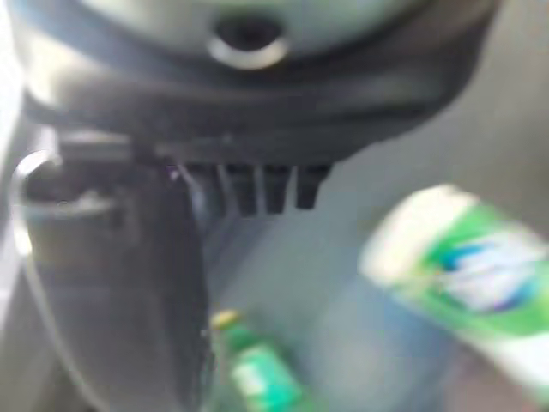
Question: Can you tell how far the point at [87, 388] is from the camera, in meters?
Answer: 0.066 m

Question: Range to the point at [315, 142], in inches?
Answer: 2.4 in

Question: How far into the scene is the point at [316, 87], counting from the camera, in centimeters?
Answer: 4.9 cm

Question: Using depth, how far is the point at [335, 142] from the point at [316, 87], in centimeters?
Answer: 1.6 cm

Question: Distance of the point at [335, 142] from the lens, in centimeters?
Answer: 6.2 cm

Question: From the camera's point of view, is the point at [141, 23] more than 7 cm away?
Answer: No

